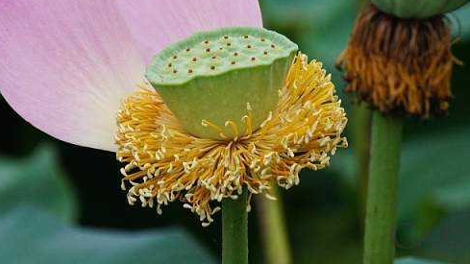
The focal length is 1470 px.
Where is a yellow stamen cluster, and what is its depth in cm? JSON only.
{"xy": [235, 156], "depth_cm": 56.2}
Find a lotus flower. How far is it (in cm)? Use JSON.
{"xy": [113, 41], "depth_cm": 58.7}
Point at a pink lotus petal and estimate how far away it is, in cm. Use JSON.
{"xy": [59, 47], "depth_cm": 57.7}
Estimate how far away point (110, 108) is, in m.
0.594
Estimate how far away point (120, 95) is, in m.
0.595
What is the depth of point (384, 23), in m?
0.613
